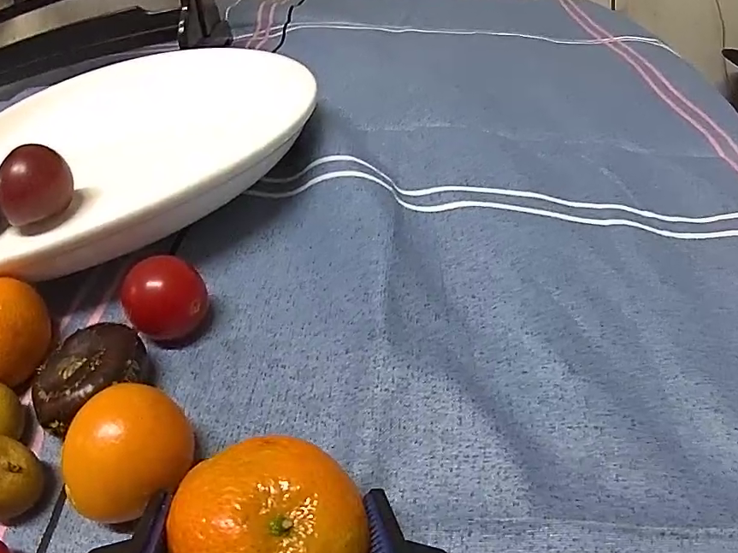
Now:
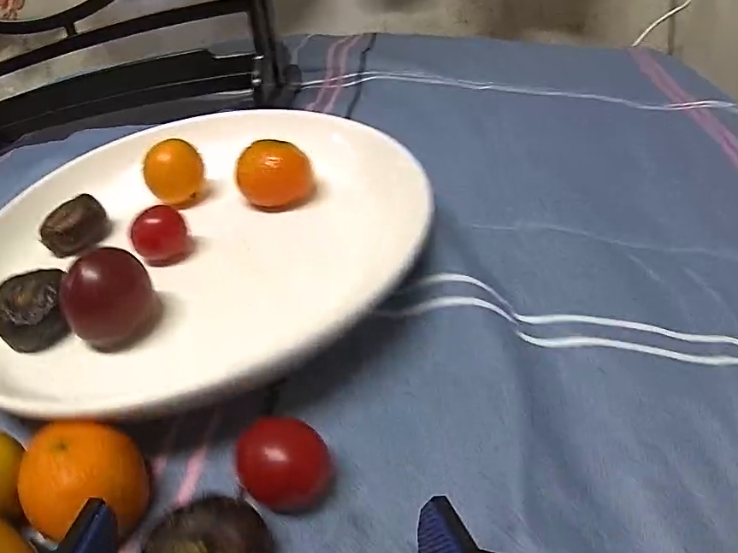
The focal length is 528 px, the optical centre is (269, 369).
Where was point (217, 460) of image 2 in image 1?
[114, 311]
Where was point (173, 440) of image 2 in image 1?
[80, 301]
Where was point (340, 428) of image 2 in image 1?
[225, 276]
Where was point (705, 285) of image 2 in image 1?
[599, 167]
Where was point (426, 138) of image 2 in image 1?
[336, 67]
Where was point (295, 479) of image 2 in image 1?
[171, 303]
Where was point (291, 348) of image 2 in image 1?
[170, 195]
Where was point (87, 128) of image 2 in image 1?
[31, 85]
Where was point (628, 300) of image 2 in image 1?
[514, 176]
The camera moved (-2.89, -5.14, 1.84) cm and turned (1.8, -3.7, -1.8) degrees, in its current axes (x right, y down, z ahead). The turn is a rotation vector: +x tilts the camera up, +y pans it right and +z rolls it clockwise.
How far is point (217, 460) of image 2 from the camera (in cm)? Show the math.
Match in image 1: (114, 311)
Lens distortion: small
Without the rotation = (114, 311) rotated by (-1.8, 3.7, 1.8) degrees = (152, 324)
Disparity in y = 324 - 460 = -136 px
Pixels from centre = 324 - 369 = -45 px
Depth = (focal length * move down - pixels from centre * move ahead) / disparity = (528 * (-5.14) - (-45) * 1.84) / (-136) = (-2713.92 - (-82.8)) / (-136) = -2631.12 / (-136) = 19.3 cm
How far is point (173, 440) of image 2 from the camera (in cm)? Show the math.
Match in image 1: (80, 301)
Lens distortion: too large to triangulate
Depth by eye ~ 19.7 cm
